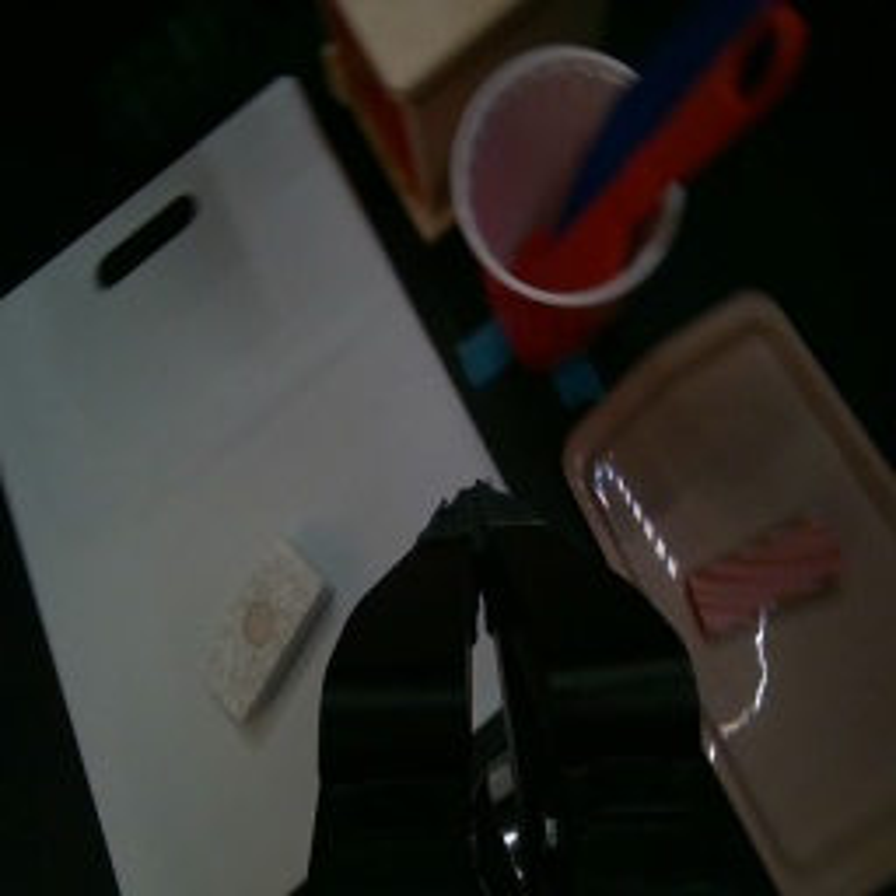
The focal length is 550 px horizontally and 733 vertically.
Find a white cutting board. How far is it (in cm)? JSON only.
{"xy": [267, 376], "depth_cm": 36.0}
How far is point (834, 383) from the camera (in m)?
0.32
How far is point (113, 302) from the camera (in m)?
0.39
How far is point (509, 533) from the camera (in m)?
0.11
